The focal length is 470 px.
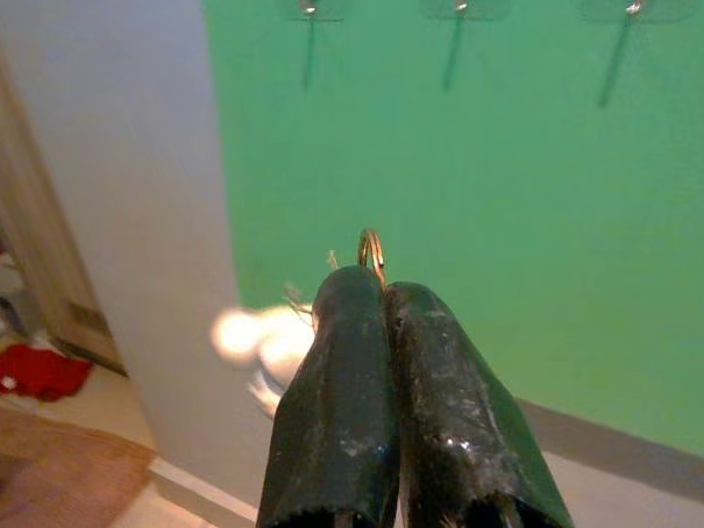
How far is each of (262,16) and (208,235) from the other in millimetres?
226

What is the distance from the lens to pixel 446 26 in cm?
27.1

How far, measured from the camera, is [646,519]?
434 millimetres

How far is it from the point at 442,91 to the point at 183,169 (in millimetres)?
260

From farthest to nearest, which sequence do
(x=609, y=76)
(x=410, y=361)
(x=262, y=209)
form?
(x=262, y=209), (x=609, y=76), (x=410, y=361)

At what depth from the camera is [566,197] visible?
293 millimetres

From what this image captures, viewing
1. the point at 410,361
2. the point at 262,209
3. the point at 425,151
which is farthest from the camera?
the point at 262,209

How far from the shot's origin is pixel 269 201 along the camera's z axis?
15.67 inches

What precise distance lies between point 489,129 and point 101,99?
357 millimetres

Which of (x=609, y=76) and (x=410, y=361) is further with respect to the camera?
(x=609, y=76)

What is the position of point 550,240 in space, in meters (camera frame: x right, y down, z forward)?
(0.131, -0.016, 0.311)

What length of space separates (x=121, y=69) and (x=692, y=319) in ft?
1.563

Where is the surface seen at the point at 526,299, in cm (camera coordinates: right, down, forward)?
(12.6, 2.6, 34.1)

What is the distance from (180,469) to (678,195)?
35.08 inches

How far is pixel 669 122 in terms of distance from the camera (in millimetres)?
250

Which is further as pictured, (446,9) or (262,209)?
(262,209)

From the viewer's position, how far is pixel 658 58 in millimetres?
238

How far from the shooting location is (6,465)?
930 mm

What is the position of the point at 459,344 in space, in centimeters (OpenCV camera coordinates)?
(1.6, 1.2, 6.9)

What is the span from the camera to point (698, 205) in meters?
0.265

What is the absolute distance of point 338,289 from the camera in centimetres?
8.4

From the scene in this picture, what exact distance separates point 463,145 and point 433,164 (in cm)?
2.4
